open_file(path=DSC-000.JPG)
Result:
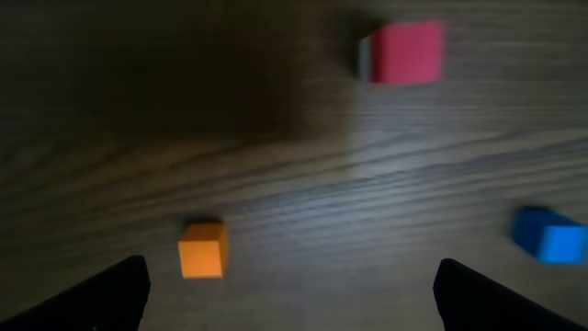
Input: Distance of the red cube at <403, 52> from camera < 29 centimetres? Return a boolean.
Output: true
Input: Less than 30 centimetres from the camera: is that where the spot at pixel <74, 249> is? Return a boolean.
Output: true
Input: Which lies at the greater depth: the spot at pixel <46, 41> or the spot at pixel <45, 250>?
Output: the spot at pixel <45, 250>
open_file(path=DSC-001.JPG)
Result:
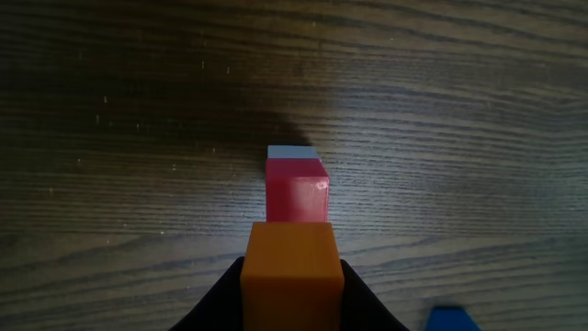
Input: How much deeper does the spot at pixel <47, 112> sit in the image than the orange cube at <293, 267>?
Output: 7.4 centimetres
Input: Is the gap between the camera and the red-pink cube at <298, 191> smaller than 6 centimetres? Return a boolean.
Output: false
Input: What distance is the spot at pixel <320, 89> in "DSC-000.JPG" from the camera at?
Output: 18.5 centimetres
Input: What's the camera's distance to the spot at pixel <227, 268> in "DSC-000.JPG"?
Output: 21.5 centimetres
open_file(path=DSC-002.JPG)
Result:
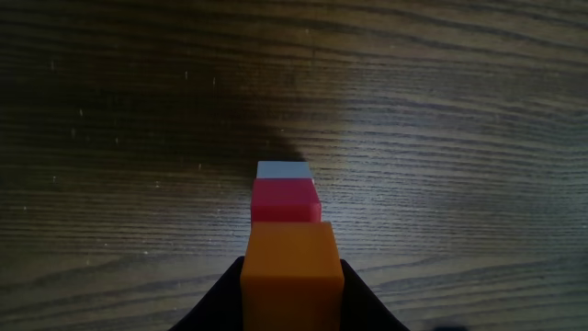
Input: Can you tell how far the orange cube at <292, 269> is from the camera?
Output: 7.7 centimetres
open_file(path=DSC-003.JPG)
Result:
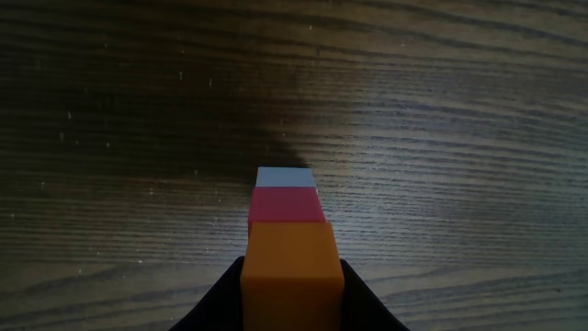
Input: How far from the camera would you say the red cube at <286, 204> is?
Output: 10.8 centimetres
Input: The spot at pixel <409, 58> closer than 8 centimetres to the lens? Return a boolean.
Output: false
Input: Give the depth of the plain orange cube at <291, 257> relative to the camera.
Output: 8.0 centimetres
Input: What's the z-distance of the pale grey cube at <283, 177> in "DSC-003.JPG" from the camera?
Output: 13.3 centimetres
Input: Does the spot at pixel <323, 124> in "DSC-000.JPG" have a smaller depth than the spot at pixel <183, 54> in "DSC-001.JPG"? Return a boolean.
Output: false
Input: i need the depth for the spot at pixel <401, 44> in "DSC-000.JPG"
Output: 13.7 centimetres
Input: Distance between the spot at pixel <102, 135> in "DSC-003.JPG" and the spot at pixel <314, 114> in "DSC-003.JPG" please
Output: 9.8 centimetres
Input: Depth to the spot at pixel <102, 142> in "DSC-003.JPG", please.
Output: 13.7 centimetres
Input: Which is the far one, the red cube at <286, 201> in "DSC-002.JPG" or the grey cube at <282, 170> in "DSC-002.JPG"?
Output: the grey cube
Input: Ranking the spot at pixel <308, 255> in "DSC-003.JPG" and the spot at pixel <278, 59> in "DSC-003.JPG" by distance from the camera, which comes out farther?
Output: the spot at pixel <278, 59> in "DSC-003.JPG"
